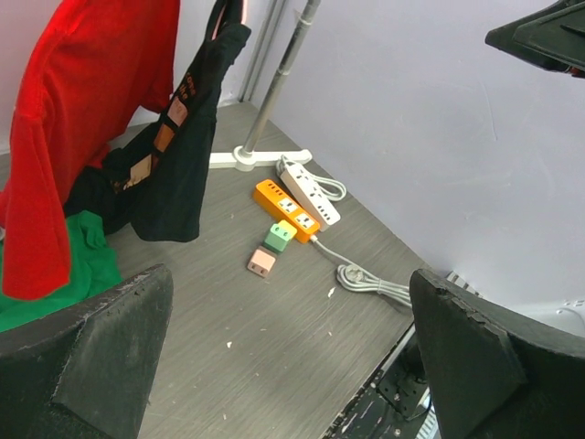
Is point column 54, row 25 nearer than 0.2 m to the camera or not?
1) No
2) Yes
1)
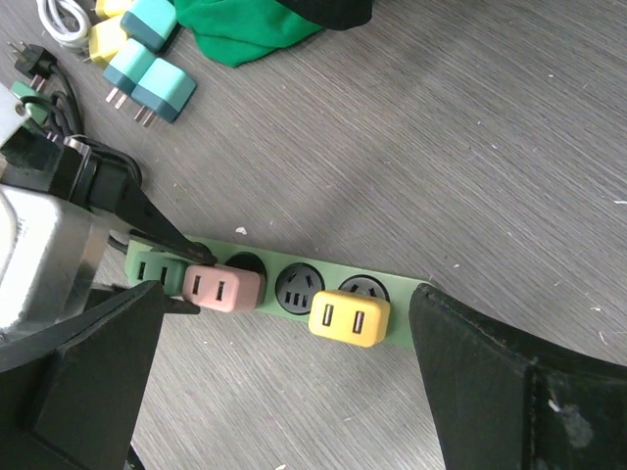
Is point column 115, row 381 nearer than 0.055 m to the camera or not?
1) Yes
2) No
2)
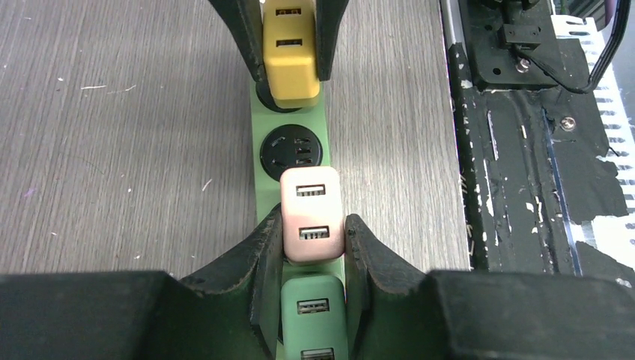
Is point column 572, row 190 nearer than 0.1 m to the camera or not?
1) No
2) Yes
1)
